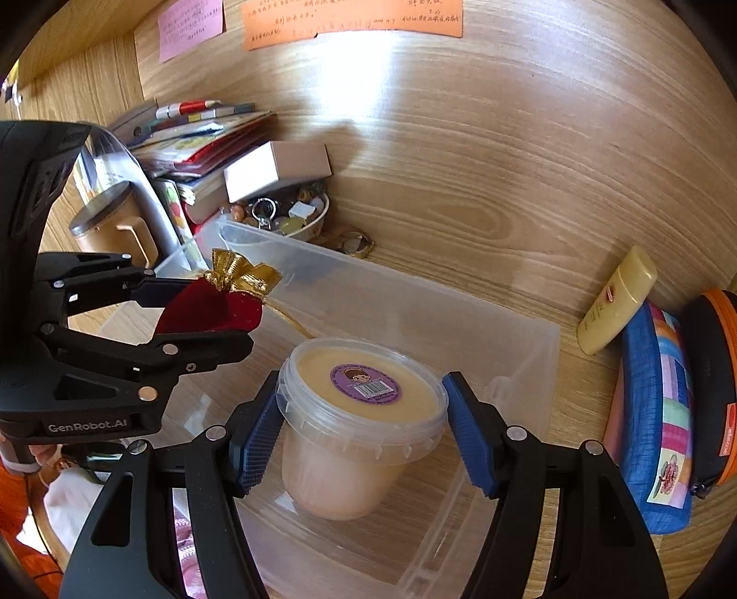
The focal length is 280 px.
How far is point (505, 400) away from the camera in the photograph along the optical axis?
16.1 centimetres

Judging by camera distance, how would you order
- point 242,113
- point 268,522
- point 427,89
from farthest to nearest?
1. point 242,113
2. point 427,89
3. point 268,522

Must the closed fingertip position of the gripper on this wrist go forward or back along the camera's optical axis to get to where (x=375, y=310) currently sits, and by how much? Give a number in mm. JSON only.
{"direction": "forward", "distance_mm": 59}

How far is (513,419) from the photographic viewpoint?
13.9 centimetres

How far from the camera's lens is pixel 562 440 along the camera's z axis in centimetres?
15.5

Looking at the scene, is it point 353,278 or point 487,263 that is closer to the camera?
point 353,278

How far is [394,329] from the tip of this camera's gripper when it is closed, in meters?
0.071

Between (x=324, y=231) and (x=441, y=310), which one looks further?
(x=324, y=231)

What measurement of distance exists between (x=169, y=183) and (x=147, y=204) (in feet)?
0.178

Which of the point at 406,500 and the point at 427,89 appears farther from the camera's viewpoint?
the point at 427,89

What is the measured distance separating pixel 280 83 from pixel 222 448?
295 mm

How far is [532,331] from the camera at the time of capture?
0.439 feet

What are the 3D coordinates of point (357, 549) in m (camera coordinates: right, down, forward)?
(-0.003, 0.142, 0.123)

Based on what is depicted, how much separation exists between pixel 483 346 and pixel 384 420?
0.102 m

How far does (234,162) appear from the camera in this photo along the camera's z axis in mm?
212

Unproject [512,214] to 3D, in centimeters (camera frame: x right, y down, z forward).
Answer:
(12.5, -7.7, 20.6)

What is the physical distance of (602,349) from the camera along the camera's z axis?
7.91 inches

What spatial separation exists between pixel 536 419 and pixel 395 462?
0.070 metres

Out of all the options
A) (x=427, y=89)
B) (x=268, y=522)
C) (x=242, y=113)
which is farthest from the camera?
(x=242, y=113)

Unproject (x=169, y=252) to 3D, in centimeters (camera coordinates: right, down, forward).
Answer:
(-22.1, -6.2, 26.8)

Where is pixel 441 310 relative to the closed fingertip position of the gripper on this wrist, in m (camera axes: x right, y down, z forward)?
(0.043, -0.035, 0.030)

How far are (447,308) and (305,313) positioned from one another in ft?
0.409

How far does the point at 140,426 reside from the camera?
0.246 feet

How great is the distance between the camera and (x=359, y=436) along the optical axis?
8.0 cm

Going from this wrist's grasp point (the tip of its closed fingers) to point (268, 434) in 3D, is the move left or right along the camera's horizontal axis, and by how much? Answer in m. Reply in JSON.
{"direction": "left", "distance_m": 0.033}

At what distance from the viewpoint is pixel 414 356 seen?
20.6cm
